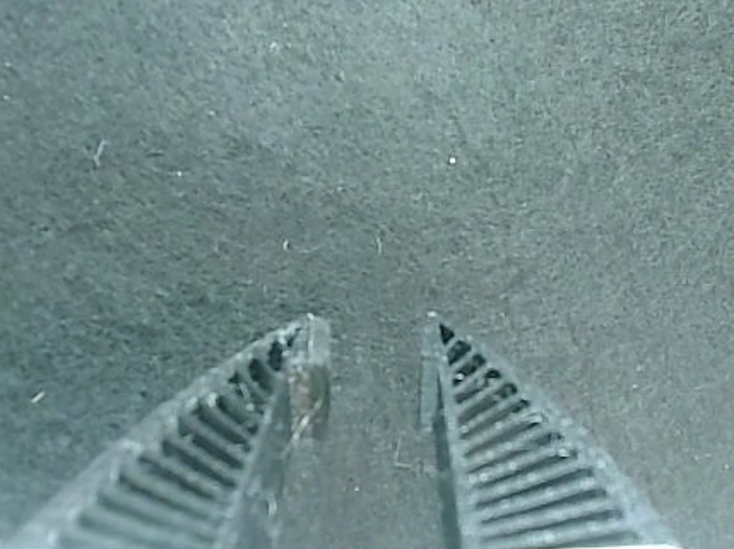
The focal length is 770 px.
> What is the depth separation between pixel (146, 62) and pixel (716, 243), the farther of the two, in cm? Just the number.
2.5
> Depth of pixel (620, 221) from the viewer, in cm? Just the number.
15.5
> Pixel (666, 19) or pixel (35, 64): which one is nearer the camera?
pixel (35, 64)
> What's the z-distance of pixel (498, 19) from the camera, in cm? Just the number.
15.1
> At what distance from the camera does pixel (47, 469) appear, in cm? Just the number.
12.8
